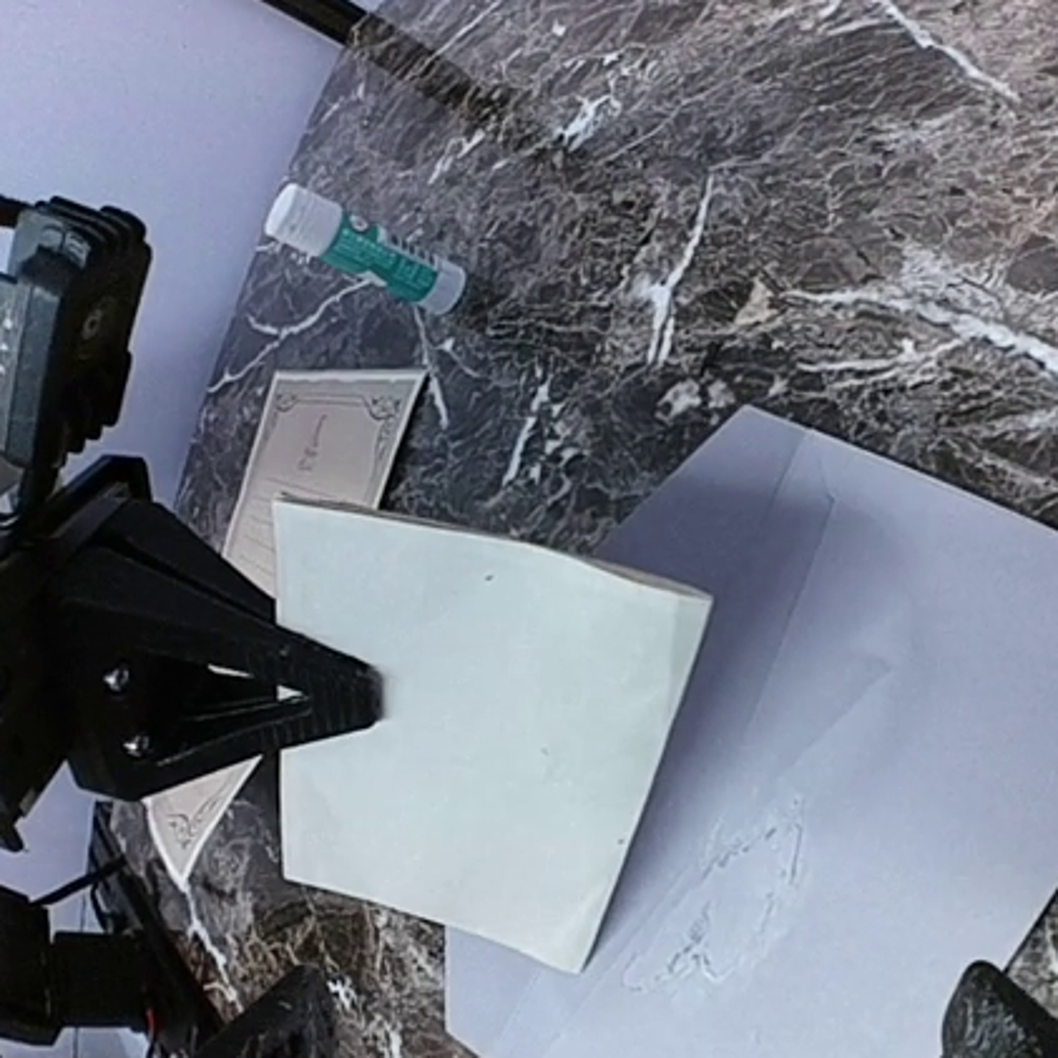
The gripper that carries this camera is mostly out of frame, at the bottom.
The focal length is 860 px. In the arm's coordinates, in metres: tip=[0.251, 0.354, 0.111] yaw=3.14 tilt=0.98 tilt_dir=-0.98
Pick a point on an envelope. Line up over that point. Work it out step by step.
Envelope: at (931, 679)
Going straight down, the gripper lands at: (942, 932)
Gap right in the picture ~ 0.001 m
Gap up in the picture ~ 0.055 m
Picture right, in the arm's axes = (cos(yaw), sin(yaw)) = (cos(3.14), sin(3.14)) = (-1.000, 0.002)
Picture up, in the arm's axes = (-sin(yaw), cos(yaw)) = (-0.002, -1.000)
Move = gap right * picture right + gap up * picture up = 0.001 * (-1.000, 0.002) + 0.055 * (-0.002, -1.000) = (-0.001, -0.055) m
Goal = tip + move = (0.251, 0.354) + (-0.001, -0.055) = (0.250, 0.299) m
Distance to move = sqrt((-0.001)**2 + (-0.055)**2) = 0.055 m
Lined up before the move (within 0.02 m)? 0.055 >= 0.02, so no
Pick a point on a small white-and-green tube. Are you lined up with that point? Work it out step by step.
Small white-and-green tube: at (305, 219)
Going straight down, the gripper lands at: (942, 932)
Gap right in the picture ~ -0.185 m
Gap up in the picture ~ 0.247 m
Picture right, in the arm's axes = (cos(yaw), sin(yaw)) = (cos(3.14), sin(3.14)) = (-1.000, 0.002)
Picture up, in the arm's axes = (-sin(yaw), cos(yaw)) = (-0.002, -1.000)
Move = gap right * picture right + gap up * picture up = -0.185 * (-1.000, 0.002) + 0.247 * (-0.002, -1.000) = (0.185, -0.247) m
Goal = tip + move = (0.251, 0.354) + (0.185, -0.247) = (0.436, 0.107) m
Distance to move = sqrt(0.185**2 + (-0.247)**2) = 0.309 m
Lined up (within 0.02 m)? 0.309 >= 0.02, so no
